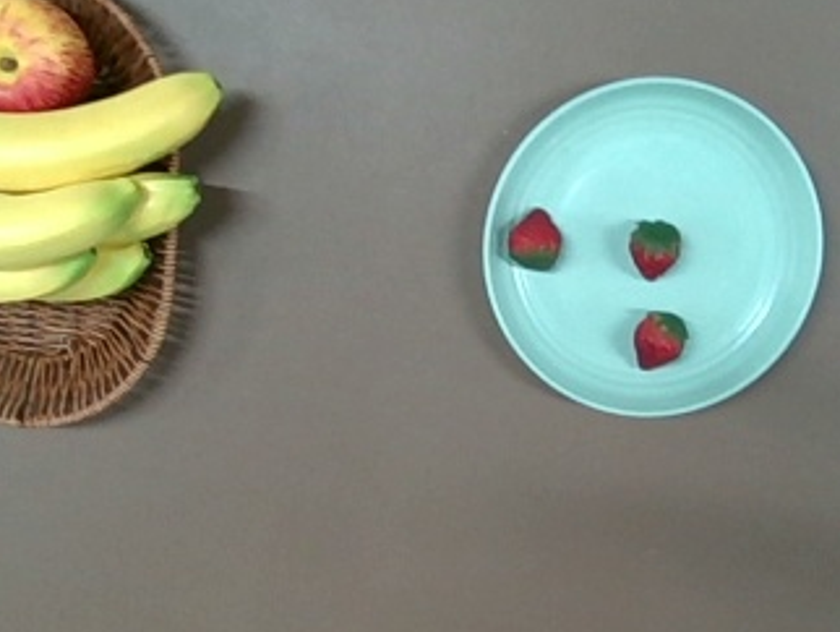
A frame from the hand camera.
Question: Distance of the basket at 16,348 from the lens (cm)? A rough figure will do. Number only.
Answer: 66

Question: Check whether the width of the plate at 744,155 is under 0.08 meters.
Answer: no

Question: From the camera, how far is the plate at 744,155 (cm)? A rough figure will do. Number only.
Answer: 59

